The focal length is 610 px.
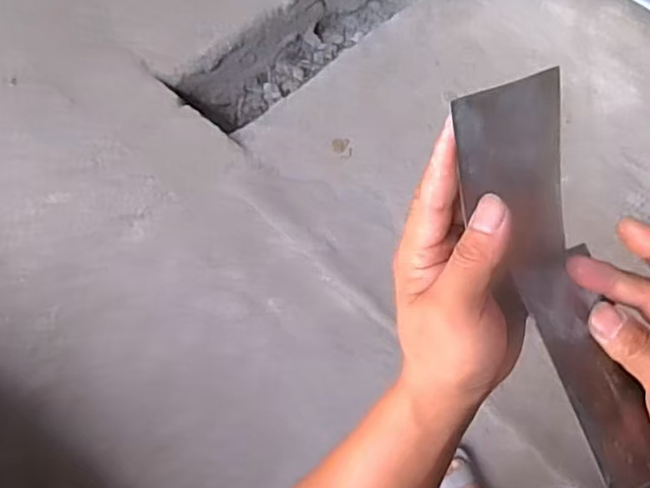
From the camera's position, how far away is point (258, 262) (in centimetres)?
151.8

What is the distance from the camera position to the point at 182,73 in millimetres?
1720

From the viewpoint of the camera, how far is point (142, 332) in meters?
1.50

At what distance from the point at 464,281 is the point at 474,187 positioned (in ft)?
0.15

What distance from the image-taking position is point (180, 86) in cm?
173.6

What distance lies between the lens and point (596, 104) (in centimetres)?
144.9

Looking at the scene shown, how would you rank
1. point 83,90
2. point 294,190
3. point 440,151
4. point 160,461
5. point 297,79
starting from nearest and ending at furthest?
point 440,151
point 160,461
point 294,190
point 83,90
point 297,79

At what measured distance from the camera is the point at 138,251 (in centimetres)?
155.6

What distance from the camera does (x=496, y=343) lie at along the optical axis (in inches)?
11.25

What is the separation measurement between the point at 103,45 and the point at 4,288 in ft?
2.15

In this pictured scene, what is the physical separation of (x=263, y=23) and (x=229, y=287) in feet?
2.47

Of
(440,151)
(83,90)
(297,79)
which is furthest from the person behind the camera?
(297,79)

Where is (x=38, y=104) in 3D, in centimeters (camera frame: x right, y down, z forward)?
(-69.2, -34.2, 170.1)

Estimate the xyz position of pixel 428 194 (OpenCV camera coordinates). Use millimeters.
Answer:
(48, -22, 277)

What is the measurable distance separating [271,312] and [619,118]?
97.7cm

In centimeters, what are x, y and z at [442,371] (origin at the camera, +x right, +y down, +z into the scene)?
(5.8, 6.2, 29.0)

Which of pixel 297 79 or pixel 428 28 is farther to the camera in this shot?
pixel 297 79

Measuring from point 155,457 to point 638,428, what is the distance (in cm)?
126.1

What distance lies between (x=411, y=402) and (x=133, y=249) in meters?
1.34

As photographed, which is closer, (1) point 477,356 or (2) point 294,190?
(1) point 477,356

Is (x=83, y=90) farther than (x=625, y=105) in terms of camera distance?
Yes

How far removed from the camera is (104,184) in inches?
63.29

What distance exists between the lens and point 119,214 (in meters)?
1.59
